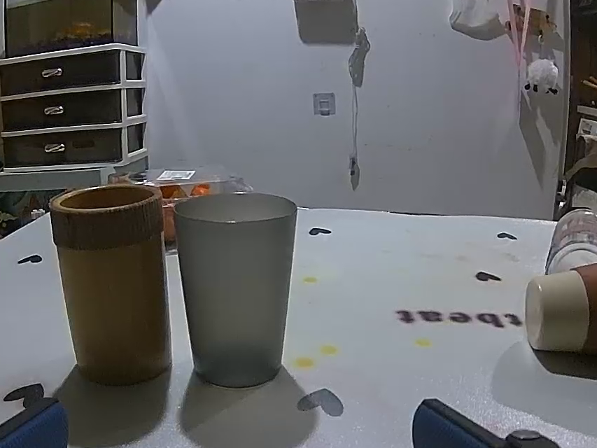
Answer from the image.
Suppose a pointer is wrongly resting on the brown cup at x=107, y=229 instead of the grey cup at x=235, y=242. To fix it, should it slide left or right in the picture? right
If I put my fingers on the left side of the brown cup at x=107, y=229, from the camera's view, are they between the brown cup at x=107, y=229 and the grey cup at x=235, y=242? no
